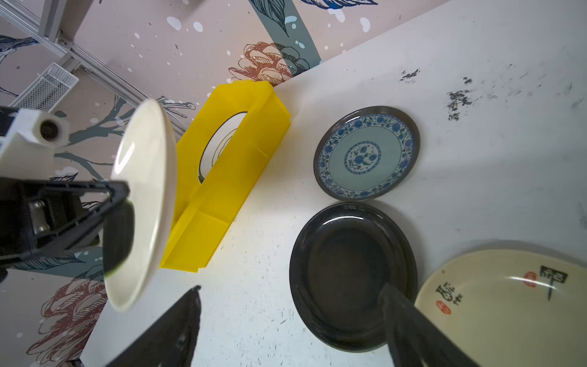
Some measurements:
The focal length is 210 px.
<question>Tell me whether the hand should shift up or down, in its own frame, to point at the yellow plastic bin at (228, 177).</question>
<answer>down</answer>
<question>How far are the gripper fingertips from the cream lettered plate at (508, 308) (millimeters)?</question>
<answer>200</answer>
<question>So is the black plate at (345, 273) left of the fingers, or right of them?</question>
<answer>right</answer>
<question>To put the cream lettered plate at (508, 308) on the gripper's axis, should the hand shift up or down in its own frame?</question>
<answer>down</answer>
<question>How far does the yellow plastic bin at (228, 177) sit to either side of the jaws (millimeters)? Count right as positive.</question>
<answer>-118</answer>
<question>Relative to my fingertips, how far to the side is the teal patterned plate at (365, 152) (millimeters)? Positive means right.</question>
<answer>109</answer>
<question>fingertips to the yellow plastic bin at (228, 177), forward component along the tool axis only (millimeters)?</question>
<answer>276</answer>
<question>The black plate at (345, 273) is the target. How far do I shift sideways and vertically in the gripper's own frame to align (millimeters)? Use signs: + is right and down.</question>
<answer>(64, 117)</answer>
